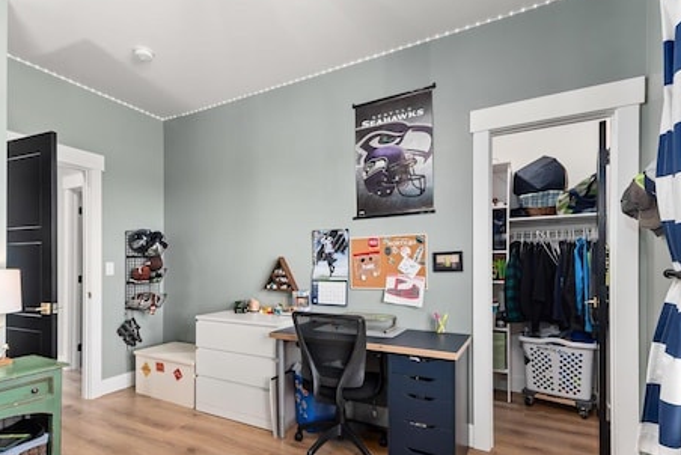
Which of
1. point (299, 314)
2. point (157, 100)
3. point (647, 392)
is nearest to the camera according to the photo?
point (647, 392)

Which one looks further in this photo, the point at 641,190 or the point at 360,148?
the point at 360,148

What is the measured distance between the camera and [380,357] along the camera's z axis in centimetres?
252

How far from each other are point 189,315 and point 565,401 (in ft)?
11.2

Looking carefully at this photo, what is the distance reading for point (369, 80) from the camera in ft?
10.0

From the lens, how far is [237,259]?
137 inches

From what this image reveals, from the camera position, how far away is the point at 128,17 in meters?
2.40

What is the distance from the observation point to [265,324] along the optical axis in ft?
9.14

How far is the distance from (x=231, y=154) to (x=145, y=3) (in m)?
1.48

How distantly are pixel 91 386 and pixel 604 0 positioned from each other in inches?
182

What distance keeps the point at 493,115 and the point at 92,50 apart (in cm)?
282

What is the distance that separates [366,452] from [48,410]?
178cm

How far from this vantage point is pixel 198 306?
3.63 metres

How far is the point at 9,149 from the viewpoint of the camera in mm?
2579

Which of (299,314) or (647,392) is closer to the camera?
(647,392)

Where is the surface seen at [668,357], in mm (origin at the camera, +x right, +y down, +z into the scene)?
(1179, 485, 1539)

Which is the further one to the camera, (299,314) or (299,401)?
(299,401)

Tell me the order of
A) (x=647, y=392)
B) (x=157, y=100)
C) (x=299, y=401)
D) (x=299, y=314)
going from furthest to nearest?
(x=157, y=100) → (x=299, y=401) → (x=299, y=314) → (x=647, y=392)

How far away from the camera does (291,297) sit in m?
3.21

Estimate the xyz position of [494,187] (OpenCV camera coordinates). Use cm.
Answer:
(144, -36, 394)

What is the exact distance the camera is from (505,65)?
2.67 m

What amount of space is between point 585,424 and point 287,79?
3.56 m

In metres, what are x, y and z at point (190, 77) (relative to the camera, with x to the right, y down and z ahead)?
(-1.27, -1.24, 3.18)
